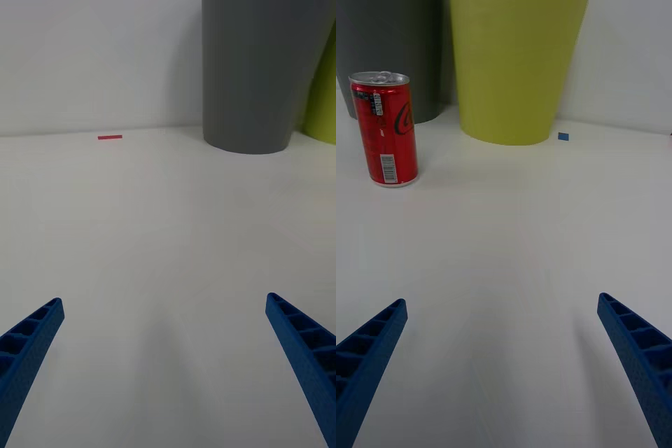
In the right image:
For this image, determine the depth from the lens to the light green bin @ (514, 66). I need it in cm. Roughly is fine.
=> 35 centimeters
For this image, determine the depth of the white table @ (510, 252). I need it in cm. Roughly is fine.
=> 24 centimeters
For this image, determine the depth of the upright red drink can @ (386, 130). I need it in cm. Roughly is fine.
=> 26 centimeters
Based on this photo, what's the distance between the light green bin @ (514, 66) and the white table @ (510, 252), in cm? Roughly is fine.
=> 26 centimeters
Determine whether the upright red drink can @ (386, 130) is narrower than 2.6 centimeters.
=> no
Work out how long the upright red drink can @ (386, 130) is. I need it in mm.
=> 112 millimeters
